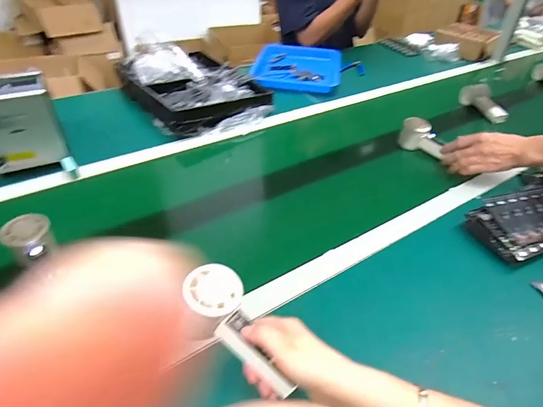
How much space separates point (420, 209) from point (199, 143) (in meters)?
0.514

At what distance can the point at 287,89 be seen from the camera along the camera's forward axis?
1071 millimetres

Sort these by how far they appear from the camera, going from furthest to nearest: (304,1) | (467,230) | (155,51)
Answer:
(304,1) > (155,51) > (467,230)

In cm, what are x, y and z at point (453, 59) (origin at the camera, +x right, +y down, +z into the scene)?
(67.3, -53.4, 129.8)

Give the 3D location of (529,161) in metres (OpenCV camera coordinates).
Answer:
(0.484, -0.078, 0.648)

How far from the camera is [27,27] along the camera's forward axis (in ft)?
7.677

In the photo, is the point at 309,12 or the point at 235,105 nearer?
the point at 235,105

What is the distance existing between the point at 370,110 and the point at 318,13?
45.5 cm

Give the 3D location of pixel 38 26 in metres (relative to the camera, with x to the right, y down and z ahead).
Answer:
(-1.437, -1.097, 2.366)

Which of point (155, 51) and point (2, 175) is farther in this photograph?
point (155, 51)

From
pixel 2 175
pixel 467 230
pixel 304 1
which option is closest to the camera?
pixel 467 230

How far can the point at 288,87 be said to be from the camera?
1.071 metres

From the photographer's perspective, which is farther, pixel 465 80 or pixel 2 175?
pixel 465 80

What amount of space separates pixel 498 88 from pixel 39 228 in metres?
1.489

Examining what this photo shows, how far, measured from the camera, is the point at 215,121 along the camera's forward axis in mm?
873

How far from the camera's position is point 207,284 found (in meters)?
0.383

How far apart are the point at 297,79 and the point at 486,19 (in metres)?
1.904

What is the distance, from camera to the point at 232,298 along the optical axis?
0.378 metres

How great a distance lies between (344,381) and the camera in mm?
325

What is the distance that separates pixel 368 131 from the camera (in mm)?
1564

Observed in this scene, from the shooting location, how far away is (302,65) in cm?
121.6

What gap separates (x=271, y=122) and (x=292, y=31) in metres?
0.593

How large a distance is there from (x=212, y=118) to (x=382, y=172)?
433 millimetres
